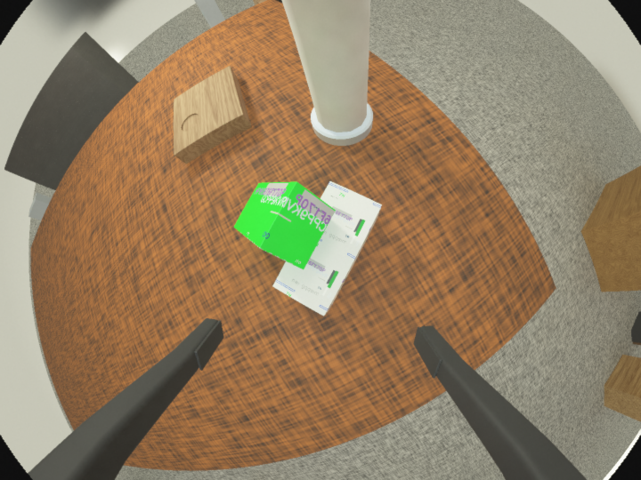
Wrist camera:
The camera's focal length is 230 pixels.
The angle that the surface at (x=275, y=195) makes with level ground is 43°.
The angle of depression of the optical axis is 77°.
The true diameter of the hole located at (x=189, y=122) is 3.8 cm.
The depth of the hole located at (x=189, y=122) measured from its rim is 0.3 cm.
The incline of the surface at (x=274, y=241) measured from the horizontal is 47°.
